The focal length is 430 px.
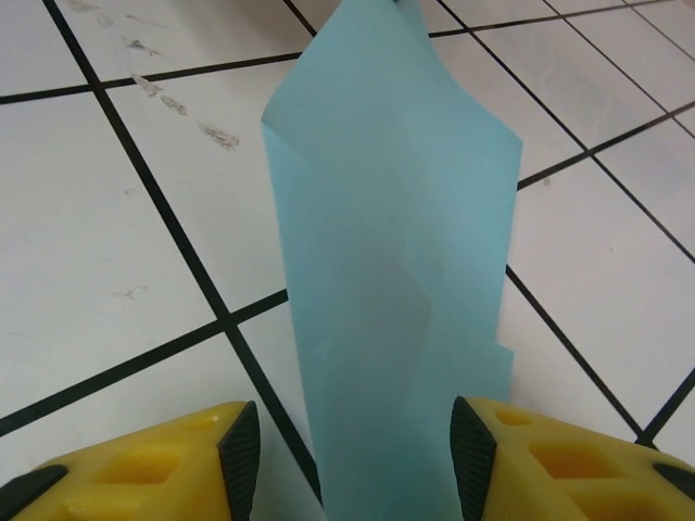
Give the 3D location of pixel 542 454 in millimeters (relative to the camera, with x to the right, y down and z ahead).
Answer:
(32, 31, 70)

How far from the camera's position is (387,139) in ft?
0.576

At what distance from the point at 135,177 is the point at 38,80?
5.1 centimetres

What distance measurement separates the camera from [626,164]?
8.79 inches

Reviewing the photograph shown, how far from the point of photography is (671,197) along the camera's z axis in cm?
22.0

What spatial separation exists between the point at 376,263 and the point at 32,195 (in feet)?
0.345

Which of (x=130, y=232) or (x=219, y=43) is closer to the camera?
(x=130, y=232)

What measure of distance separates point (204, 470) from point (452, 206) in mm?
133

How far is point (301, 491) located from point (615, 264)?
15.7 cm

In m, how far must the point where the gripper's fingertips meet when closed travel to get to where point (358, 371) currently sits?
0.032

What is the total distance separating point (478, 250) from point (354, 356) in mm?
67

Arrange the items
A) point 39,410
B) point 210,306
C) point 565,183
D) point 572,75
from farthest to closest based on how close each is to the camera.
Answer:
point 572,75 → point 565,183 → point 210,306 → point 39,410

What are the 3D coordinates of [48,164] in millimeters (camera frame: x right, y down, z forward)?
(-91, -31, 129)

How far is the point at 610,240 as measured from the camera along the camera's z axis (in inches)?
7.41

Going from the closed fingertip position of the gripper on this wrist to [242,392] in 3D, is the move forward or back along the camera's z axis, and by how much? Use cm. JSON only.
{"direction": "forward", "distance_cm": 2.0}

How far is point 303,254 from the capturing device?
139 millimetres

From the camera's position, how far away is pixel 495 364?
5.48 inches

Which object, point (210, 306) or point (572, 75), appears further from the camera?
point (572, 75)

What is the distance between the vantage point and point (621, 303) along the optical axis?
0.560ft

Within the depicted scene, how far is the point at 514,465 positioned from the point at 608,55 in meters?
0.318

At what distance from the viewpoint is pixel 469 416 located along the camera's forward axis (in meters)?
0.080

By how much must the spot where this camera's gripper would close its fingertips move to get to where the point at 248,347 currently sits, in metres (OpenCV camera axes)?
(-0.030, -0.011, 0.026)

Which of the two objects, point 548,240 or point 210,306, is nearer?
point 210,306

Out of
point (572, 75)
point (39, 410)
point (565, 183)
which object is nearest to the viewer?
point (39, 410)

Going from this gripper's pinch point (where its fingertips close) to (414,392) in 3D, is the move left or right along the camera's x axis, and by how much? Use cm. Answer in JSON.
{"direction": "right", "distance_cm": 1.8}

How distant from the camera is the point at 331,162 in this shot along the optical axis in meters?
0.161

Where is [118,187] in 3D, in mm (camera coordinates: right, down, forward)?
(-71, -24, 132)
